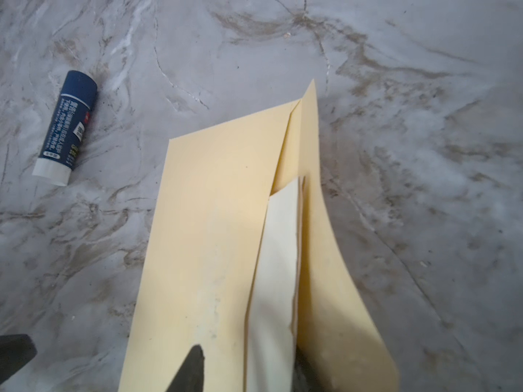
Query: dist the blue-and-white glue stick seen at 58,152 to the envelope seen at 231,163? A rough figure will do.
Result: 16 centimeters
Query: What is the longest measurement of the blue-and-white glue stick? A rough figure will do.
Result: 10 centimeters
